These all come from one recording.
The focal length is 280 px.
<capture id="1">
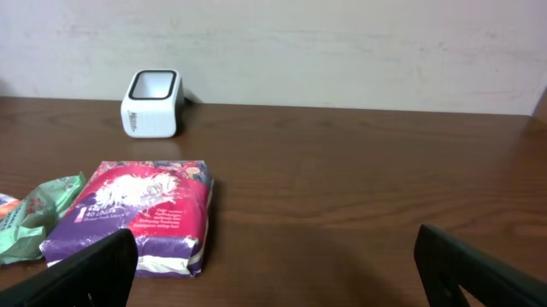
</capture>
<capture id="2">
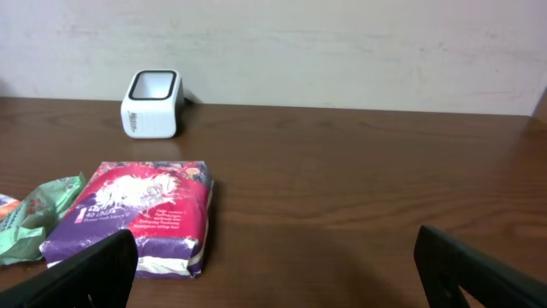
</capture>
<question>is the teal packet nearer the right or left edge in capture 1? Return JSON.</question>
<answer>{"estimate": "left"}</answer>
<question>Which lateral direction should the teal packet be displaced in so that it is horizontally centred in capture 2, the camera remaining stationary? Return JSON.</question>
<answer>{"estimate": "right"}</answer>
